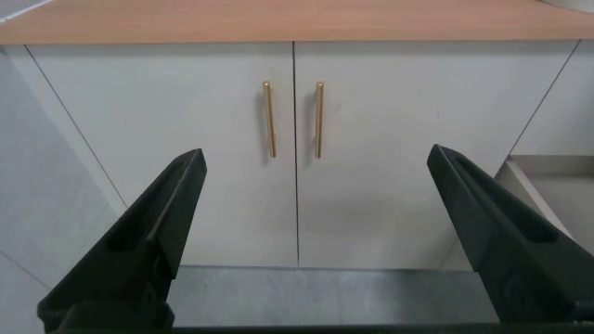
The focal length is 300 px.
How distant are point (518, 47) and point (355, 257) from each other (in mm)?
600

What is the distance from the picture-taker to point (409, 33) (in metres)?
0.387

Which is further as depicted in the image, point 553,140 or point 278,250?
point 278,250

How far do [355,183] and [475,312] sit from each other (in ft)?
2.033

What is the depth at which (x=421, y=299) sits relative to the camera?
0.896 metres

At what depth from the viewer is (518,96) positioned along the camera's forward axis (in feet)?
1.514

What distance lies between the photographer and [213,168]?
1.926 feet

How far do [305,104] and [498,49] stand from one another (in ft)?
0.924

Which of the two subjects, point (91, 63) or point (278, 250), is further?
point (278, 250)

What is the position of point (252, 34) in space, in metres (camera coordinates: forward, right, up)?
(0.398, -0.055, 0.180)

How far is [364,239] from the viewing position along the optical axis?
2.485ft

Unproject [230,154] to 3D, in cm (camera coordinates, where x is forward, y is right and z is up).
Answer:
(56.2, -11.9, 2.9)

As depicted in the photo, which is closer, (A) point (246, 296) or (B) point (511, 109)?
(B) point (511, 109)

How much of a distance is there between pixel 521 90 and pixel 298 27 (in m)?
0.356

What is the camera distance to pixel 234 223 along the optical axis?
719mm

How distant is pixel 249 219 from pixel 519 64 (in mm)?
580

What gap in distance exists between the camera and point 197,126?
0.518 metres

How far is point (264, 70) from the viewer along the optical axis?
0.439m

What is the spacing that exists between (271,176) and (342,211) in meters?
0.190

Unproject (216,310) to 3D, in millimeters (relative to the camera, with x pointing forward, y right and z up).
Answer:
(882, -229, -417)

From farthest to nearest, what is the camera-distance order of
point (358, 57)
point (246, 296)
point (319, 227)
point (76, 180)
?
point (246, 296), point (319, 227), point (76, 180), point (358, 57)

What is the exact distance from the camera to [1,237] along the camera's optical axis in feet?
1.494

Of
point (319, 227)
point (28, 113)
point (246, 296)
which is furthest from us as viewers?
point (246, 296)
